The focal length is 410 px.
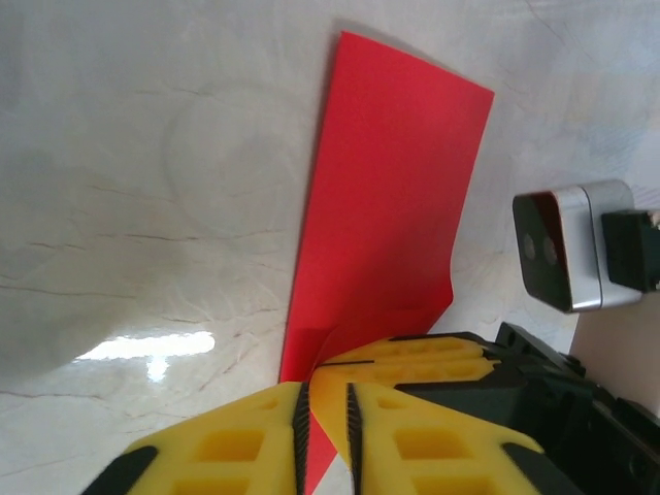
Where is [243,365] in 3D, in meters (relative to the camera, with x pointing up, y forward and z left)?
(-0.037, 0.128, 0.025)

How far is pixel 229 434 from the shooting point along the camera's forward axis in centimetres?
7.1

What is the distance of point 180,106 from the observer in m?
0.089

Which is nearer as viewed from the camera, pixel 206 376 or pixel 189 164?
pixel 189 164

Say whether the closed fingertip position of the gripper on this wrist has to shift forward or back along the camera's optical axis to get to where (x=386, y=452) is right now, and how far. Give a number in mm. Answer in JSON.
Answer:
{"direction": "back", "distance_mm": 31}

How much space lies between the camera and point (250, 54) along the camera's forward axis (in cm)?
9.6

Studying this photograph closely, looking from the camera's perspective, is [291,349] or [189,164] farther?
[291,349]

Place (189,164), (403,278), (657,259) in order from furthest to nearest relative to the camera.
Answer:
(403,278) > (657,259) > (189,164)

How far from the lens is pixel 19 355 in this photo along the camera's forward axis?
0.084 meters

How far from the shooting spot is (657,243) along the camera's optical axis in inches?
4.55

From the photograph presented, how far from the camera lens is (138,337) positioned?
0.101m

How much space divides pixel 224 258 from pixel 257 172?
0.97 inches

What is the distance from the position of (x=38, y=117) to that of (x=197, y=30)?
0.119 feet

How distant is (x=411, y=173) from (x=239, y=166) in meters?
0.073

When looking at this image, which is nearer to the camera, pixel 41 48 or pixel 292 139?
pixel 41 48

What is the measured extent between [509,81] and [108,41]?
164mm

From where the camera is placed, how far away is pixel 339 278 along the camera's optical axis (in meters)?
0.144

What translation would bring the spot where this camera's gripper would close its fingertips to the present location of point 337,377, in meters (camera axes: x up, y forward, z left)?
(-0.009, 0.047, -0.004)

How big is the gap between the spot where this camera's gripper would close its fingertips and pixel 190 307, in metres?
0.044

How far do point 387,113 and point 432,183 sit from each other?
0.042 m

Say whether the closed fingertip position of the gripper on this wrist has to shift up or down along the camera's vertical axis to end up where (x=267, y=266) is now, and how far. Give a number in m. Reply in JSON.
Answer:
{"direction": "up", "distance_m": 0.030}

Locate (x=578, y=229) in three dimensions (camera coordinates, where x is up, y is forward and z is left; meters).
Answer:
(0.006, 0.126, -0.079)

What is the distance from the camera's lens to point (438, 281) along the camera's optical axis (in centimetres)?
19.2

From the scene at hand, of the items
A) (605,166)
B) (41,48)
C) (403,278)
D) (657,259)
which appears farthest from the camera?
(605,166)

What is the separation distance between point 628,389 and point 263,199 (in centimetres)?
13.0

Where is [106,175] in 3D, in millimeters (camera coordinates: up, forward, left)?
(15, 84, 45)

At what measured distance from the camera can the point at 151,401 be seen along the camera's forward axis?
4.31 inches
